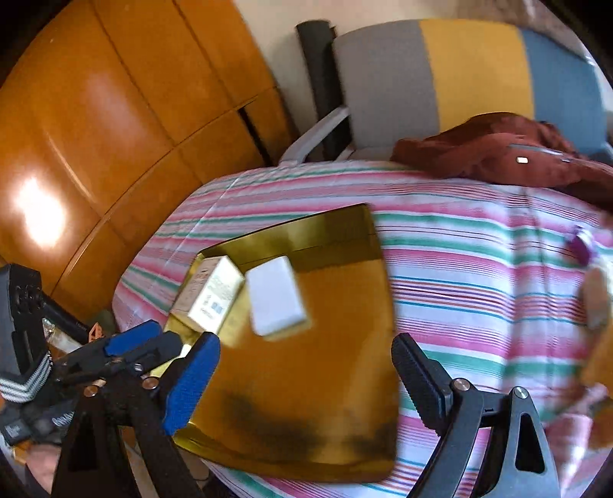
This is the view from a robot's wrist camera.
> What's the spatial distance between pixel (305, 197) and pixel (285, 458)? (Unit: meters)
Roughly 0.393 m.
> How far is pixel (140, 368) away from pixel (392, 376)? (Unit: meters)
They're about 0.194 m apart.
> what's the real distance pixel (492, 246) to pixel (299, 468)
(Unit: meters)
I get 0.314 m.
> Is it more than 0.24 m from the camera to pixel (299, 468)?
no
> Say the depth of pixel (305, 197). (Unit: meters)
That's 0.414 m.
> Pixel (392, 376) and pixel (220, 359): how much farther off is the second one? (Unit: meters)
by 0.080 m
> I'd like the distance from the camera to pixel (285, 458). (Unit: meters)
0.166 m, roughly.
